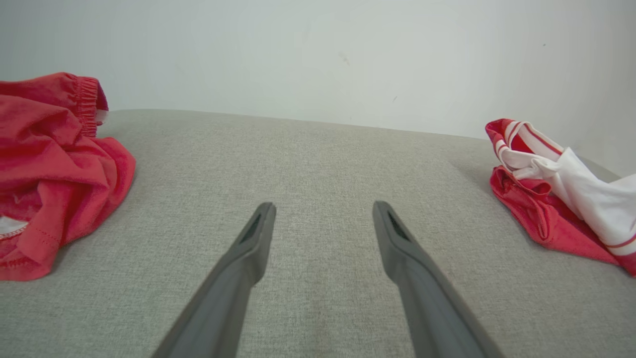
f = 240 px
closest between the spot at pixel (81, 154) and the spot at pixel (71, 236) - The spot at pixel (71, 236).
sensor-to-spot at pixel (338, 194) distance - 25.0 cm.
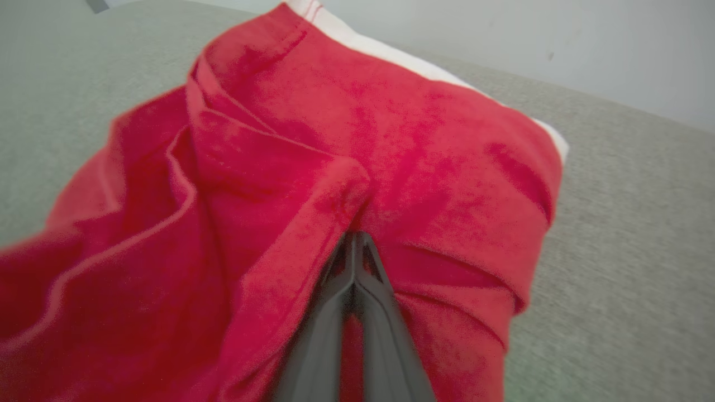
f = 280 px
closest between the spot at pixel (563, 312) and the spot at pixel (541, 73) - The spot at pixel (563, 312).
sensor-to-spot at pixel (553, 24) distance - 33.5 cm.
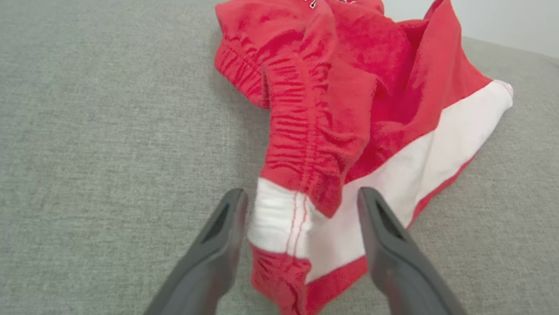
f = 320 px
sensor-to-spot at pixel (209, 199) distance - 14.6 cm.
